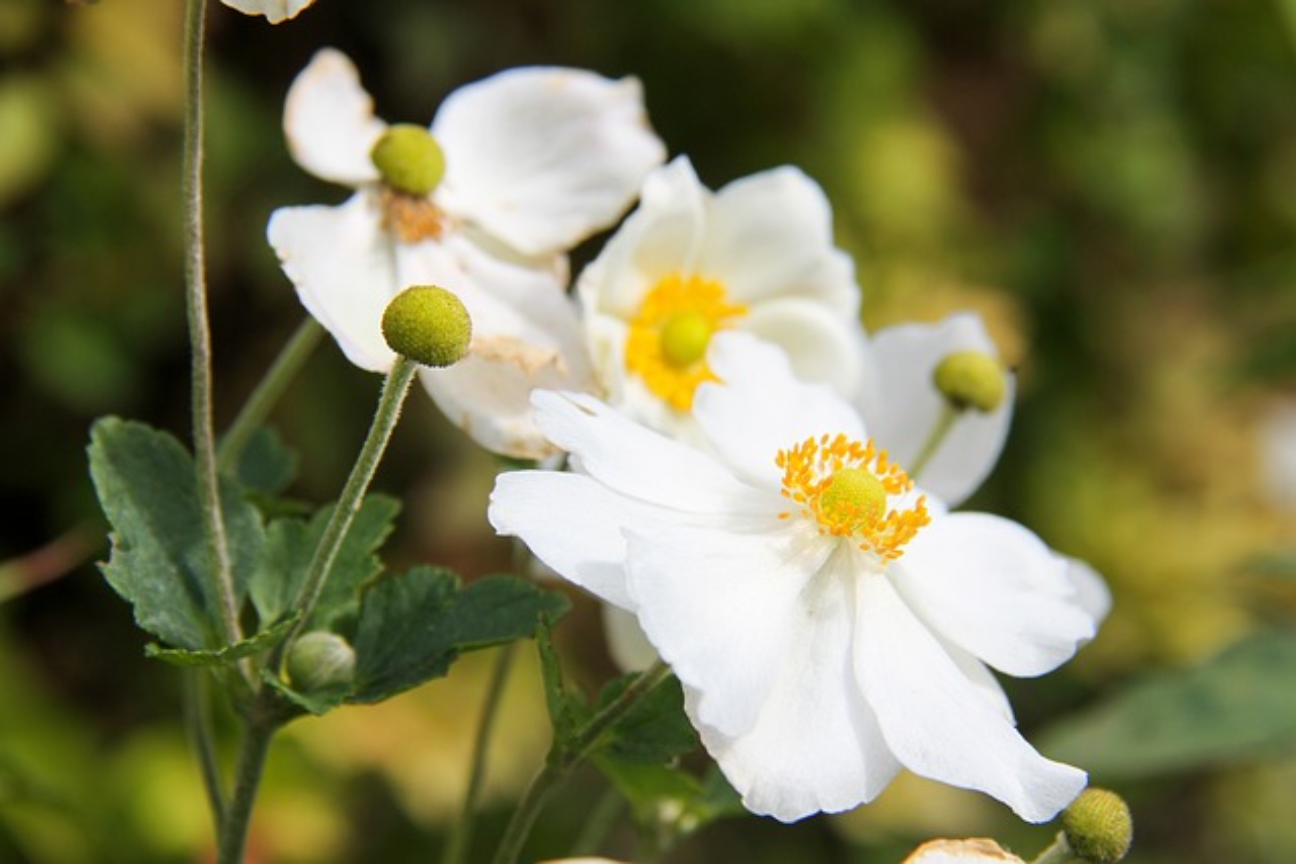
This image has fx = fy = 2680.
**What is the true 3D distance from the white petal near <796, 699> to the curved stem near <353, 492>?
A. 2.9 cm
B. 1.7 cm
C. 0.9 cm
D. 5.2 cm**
D

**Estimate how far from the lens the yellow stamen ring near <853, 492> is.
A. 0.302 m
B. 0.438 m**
A

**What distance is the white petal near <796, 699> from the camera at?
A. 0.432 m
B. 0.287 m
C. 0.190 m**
B

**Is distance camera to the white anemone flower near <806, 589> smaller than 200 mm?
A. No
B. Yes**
A

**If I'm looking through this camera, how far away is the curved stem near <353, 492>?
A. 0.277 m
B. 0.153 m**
A

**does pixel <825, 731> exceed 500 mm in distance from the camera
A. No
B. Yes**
A

